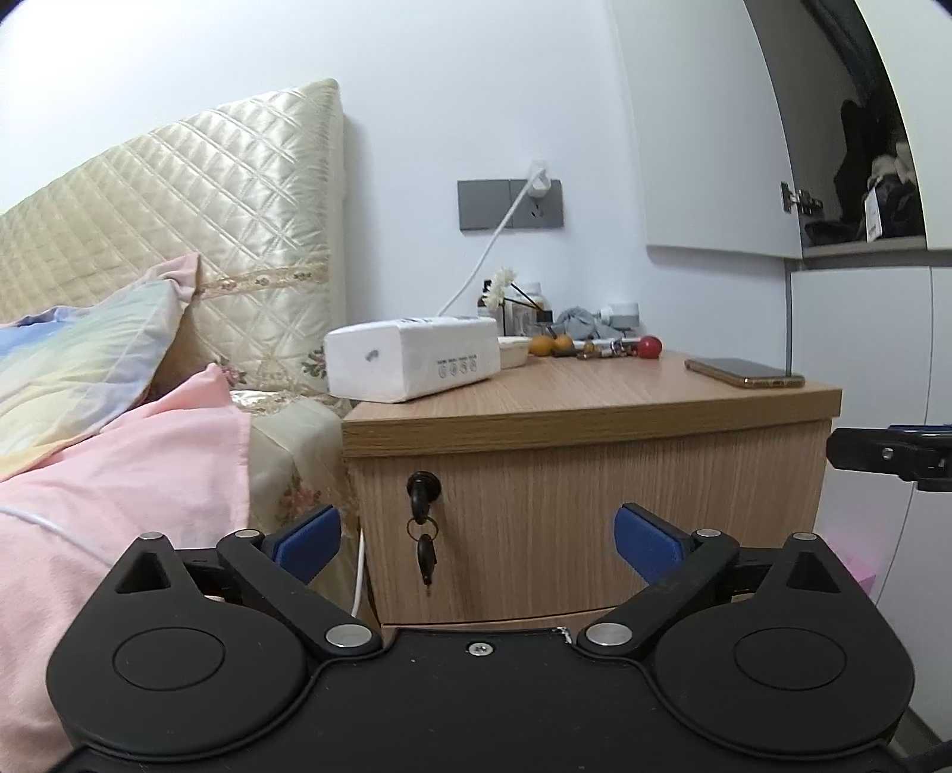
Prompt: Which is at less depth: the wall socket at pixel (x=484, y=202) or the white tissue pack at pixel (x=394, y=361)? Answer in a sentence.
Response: Out of the wall socket at pixel (x=484, y=202) and the white tissue pack at pixel (x=394, y=361), closest to the camera is the white tissue pack.

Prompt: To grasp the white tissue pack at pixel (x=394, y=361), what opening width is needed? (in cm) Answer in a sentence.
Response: For the white tissue pack at pixel (x=394, y=361), the width is 5.6 cm.

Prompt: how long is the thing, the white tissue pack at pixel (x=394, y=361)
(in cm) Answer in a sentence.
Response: The physical length of the white tissue pack at pixel (x=394, y=361) comes to roughly 15.3 cm.

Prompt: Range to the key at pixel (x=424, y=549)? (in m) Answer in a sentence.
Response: The estimated depth of the key at pixel (x=424, y=549) from the camera is 0.269 m.

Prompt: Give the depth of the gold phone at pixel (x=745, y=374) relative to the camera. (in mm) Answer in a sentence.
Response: In this image, the depth of the gold phone at pixel (x=745, y=374) is roughly 315 mm.

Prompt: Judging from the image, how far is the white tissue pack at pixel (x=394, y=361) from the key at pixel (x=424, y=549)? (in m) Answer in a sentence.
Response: A string stretched from the white tissue pack at pixel (x=394, y=361) to the key at pixel (x=424, y=549) would measure 0.128 m.

